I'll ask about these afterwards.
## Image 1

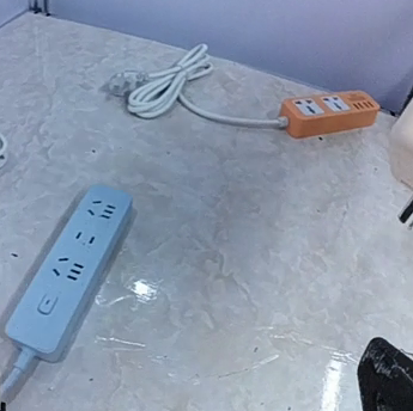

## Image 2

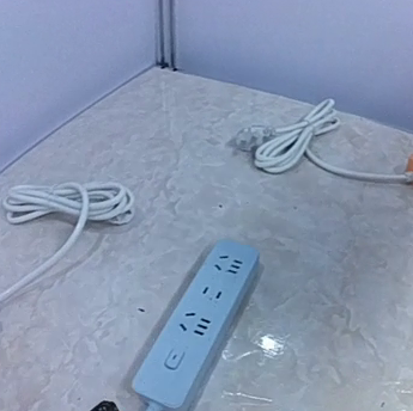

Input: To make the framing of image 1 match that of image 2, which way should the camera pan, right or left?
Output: left
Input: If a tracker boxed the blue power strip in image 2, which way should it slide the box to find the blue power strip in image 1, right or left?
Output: left
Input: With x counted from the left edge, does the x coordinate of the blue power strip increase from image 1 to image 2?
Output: yes
